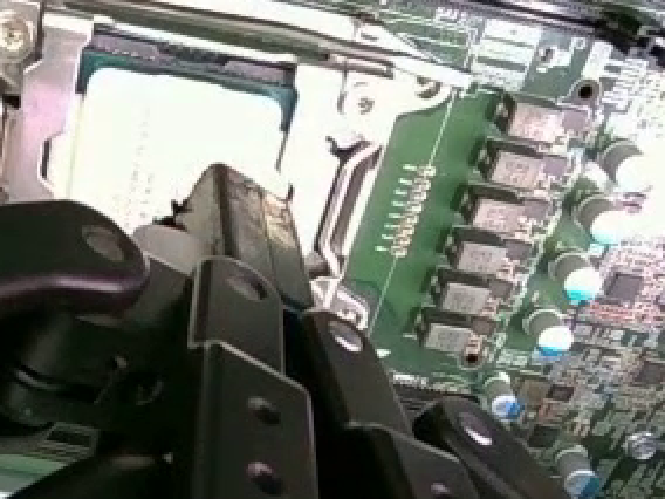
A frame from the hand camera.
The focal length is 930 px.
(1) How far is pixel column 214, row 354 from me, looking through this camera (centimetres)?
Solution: The range from the camera to pixel column 214, row 354 is 9.9 cm.
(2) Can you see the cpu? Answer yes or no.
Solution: yes
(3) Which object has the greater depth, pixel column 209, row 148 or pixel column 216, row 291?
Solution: Comparing pixel column 209, row 148 with pixel column 216, row 291, the object at greater depth is pixel column 209, row 148.
